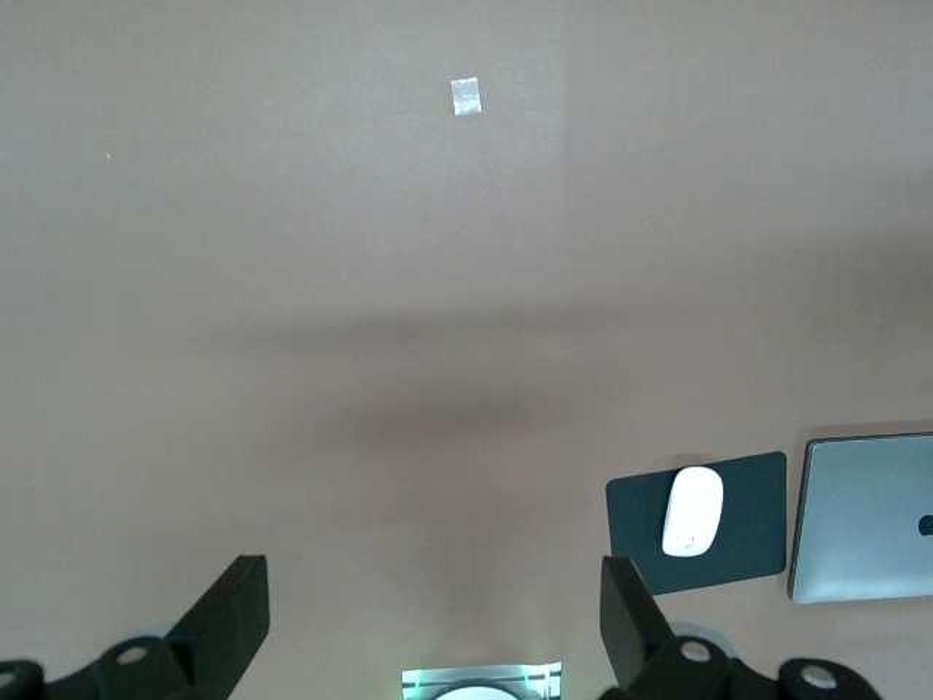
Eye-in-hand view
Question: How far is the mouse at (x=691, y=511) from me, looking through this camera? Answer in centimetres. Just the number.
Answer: 62.2

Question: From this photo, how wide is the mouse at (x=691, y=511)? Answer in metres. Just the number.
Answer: 0.060

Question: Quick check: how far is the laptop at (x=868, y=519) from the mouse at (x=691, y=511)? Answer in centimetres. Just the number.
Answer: 22.0

